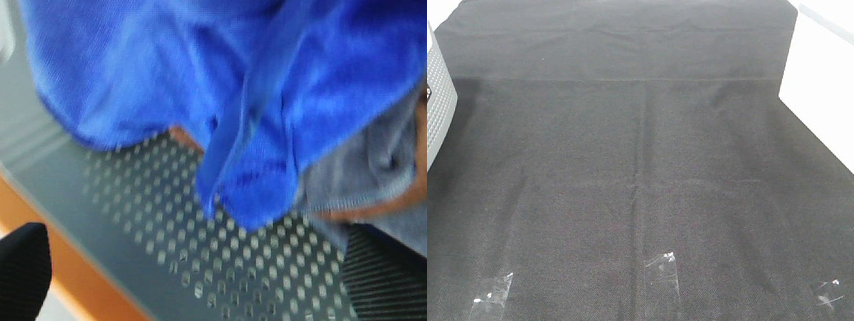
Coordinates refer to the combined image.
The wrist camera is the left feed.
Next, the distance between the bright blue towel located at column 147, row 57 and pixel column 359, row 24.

It comes to 124 mm.

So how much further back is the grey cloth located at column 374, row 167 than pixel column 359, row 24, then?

46 mm more distance.

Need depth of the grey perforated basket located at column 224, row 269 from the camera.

Depth: 318 mm.

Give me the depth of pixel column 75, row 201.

I'd estimate 332 mm.

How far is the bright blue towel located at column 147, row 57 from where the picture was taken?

283 mm.

